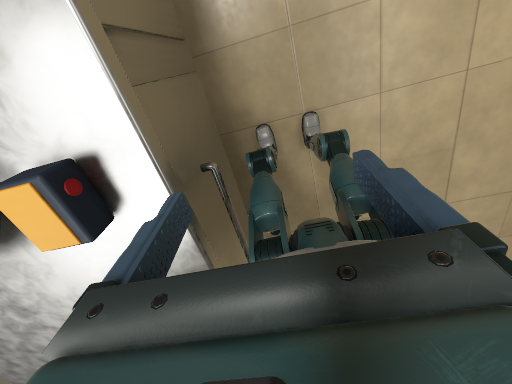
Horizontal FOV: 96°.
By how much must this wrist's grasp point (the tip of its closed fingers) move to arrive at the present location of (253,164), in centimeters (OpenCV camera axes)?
(-1.5, -9.4, 67.5)

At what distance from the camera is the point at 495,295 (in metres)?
0.04

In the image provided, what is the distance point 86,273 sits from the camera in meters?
0.61

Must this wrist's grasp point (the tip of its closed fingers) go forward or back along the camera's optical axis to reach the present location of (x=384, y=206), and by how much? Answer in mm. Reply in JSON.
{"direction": "back", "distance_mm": 46}

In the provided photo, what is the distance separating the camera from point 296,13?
1.03m

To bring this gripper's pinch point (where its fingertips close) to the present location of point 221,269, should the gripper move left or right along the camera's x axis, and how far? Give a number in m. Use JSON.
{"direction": "left", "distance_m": 0.017}

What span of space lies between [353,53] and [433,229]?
1294 mm

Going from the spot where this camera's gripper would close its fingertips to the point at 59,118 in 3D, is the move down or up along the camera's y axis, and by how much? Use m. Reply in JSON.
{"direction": "up", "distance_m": 0.124}

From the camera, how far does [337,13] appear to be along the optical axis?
1029 mm

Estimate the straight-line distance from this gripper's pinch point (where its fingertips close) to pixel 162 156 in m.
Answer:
0.37

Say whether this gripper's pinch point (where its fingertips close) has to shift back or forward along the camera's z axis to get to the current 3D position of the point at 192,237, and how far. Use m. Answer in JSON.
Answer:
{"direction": "forward", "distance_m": 0.380}

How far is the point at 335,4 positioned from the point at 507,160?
52.50 inches

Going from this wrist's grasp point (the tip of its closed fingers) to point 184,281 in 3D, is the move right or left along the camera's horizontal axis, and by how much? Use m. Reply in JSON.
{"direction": "left", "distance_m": 0.027}

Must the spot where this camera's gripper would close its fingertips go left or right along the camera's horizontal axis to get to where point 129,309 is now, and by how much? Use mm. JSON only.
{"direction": "left", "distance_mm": 42}

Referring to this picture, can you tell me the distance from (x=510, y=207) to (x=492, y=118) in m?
0.70

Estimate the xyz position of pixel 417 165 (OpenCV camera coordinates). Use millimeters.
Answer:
(966, -159, 1385)

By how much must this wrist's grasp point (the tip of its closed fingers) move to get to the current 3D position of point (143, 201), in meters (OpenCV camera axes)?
(-0.242, 0.024, 0.333)

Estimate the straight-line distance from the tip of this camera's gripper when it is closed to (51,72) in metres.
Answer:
0.43

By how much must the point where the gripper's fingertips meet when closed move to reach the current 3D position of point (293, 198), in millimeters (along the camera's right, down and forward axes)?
(241, 47, 1377)

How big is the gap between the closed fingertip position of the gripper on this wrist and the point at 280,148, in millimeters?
1237
